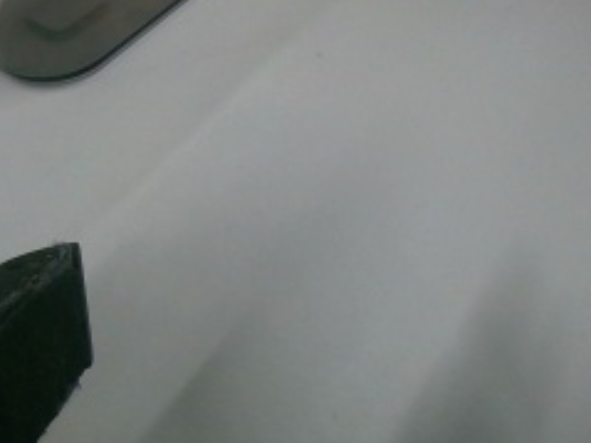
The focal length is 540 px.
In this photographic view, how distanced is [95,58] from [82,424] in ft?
0.37

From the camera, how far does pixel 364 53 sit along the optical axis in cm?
17.8

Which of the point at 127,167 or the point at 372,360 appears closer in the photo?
the point at 372,360

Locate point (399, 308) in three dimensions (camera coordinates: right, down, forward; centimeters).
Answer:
(2.6, 2.1, 13.2)

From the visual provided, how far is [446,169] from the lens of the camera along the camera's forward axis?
0.505 ft

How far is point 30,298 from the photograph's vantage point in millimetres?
75

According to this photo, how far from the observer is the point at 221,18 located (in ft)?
0.61

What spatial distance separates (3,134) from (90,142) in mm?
26

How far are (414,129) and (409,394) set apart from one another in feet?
0.26

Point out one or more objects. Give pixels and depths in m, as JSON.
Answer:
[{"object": "bin", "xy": [45, 6], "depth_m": 0.187}]

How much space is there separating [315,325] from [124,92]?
96mm

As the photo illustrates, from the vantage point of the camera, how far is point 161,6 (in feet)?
0.61

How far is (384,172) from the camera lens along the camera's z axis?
0.503 ft

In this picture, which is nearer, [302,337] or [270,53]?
[302,337]

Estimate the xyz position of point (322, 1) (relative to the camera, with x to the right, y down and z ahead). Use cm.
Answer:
(1.0, -7.8, 19.2)

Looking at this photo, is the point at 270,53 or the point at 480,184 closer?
the point at 480,184

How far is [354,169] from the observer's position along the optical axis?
154 mm

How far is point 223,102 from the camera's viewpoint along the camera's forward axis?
0.546 feet
